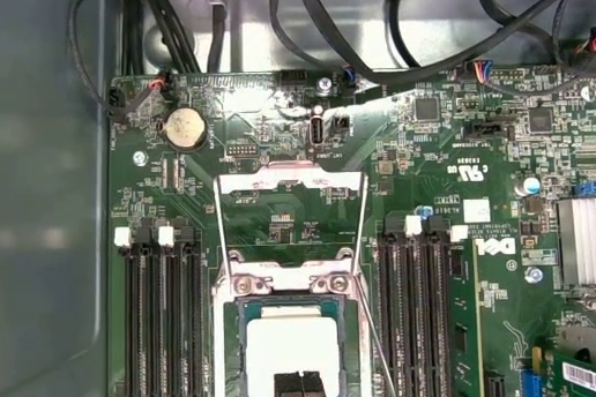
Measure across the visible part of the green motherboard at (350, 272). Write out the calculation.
True size ≈ 22.6 cm
Edges: (109, 270), (564, 274)
Size in the image = √((564 - 109)² + (274 - 270)²) = 455 px
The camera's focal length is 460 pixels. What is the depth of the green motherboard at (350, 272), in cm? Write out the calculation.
Depth = focal length × true size / size in the image = 460 × 22.6 / 455 = 22.8 cm
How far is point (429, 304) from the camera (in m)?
0.221
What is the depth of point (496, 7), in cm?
22.3
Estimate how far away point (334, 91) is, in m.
0.235
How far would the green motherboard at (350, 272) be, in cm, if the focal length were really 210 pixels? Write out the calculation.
Depth = focal length × true size / size in the image = 210 × 22.6 / 455 = 10.4 cm
